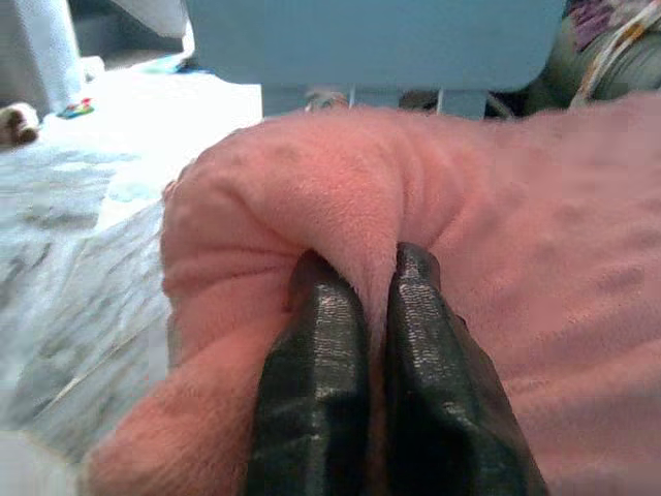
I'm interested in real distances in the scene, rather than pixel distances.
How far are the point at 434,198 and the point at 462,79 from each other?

34.8 cm

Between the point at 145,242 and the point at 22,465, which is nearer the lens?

That's the point at 22,465.

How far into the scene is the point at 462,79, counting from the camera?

41.1 cm from the camera.

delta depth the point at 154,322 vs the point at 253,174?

Around 67.6 cm, I think.

